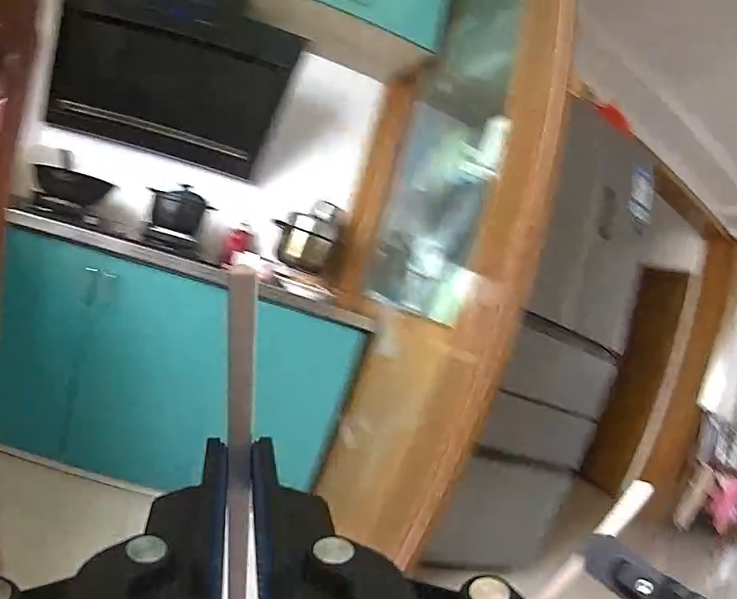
Input: From where the camera is, is the point at 64,259 the more distant one compared to the point at 571,334? Return a boolean.
Output: False
Input: From the camera's point of view, is the point at 165,327 or the point at 554,204 farther away?
Output: The point at 554,204
Input: Does the point at 307,463 lie farther from the camera than the point at 256,232? Return a boolean.
Output: False
Input: Depth of the point at 331,500 from the viewer?
Output: Roughly 148 centimetres
